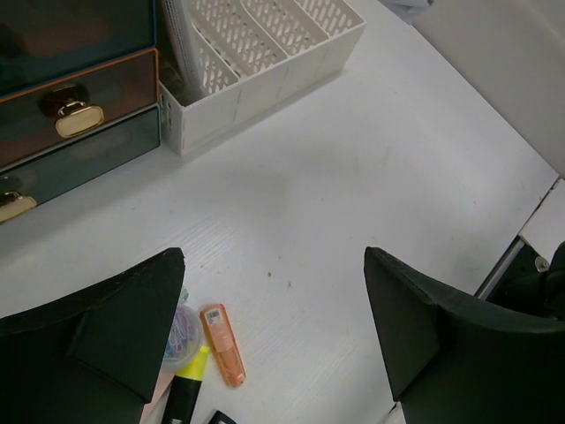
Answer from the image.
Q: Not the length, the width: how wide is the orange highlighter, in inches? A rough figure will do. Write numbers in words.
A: one inch
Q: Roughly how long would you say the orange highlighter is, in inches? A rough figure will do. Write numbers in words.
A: three inches
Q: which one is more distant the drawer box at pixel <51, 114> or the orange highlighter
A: the orange highlighter
